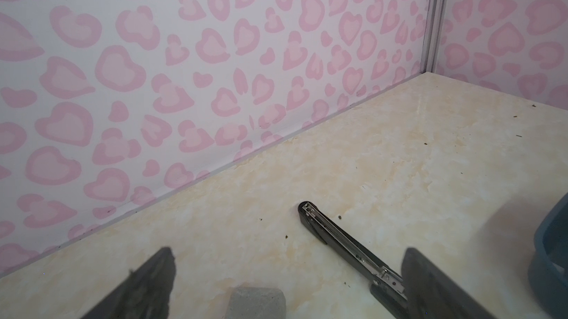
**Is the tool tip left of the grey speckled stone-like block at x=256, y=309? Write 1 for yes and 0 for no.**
0

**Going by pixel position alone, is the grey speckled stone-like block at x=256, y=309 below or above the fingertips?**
below

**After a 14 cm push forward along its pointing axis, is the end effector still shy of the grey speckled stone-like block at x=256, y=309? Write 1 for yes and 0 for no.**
0

